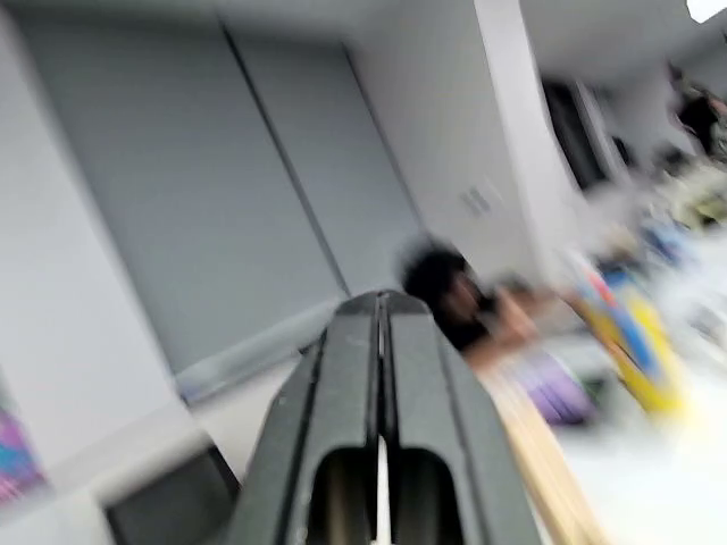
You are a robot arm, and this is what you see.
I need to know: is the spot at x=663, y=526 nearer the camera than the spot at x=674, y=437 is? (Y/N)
Y
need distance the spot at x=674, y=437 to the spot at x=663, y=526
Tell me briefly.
Approximately 0.18 m.
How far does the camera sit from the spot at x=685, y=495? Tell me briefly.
Close to 0.44 m.
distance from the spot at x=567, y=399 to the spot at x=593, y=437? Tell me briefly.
About 0.08 m apart.
